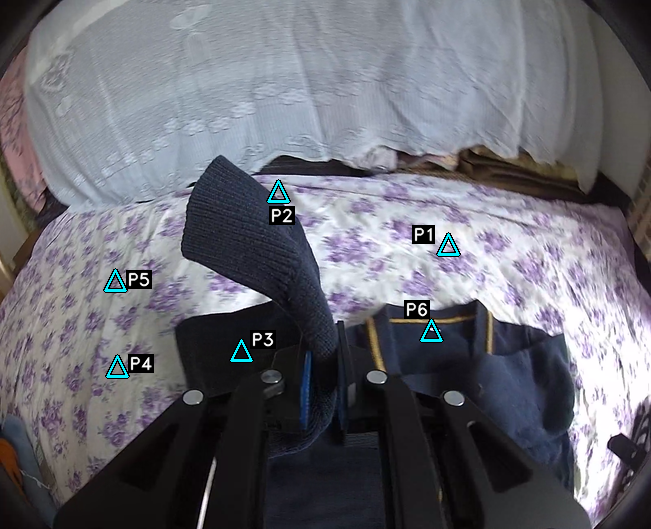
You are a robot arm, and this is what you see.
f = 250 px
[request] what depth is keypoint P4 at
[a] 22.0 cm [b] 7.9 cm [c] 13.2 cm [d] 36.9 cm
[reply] [a]
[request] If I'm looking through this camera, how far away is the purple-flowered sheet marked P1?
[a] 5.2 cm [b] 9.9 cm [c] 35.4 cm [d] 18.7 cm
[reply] [c]
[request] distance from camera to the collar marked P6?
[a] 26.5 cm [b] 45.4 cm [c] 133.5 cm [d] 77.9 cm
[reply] [a]
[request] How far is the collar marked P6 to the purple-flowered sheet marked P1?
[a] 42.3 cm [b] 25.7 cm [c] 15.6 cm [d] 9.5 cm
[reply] [c]
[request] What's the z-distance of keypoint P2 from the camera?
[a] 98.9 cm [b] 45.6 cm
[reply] [b]
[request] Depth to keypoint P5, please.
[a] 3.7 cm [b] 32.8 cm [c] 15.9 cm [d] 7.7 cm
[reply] [b]
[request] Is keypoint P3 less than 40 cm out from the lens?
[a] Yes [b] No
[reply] [a]
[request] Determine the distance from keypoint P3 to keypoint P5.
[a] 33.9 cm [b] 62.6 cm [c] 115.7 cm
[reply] [a]
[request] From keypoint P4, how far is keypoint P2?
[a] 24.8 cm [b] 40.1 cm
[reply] [b]
